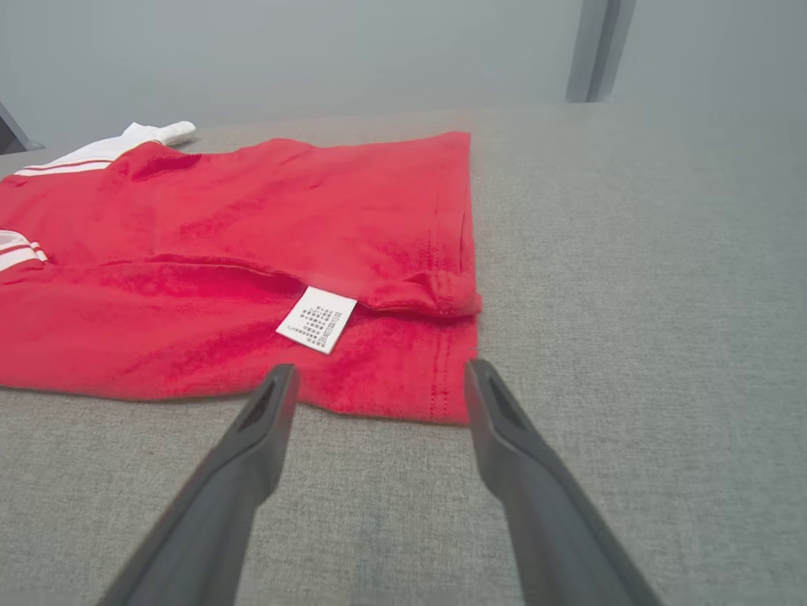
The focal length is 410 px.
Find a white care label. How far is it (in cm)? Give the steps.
Location: (313, 322)
Opposite edges: (295, 305), (342, 329)
Span in pixels = √((342 - 295)² + (329 - 305)²) = 53 px
Actual span ≈ 2.6 cm
Depth = focal length · actual span / span in pixels = 410 · 2.6 / 53 = 20.1 cm
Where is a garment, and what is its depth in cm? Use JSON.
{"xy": [123, 300], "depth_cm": 22.5}
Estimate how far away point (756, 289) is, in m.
0.198
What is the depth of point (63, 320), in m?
0.226
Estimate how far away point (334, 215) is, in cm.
25.6
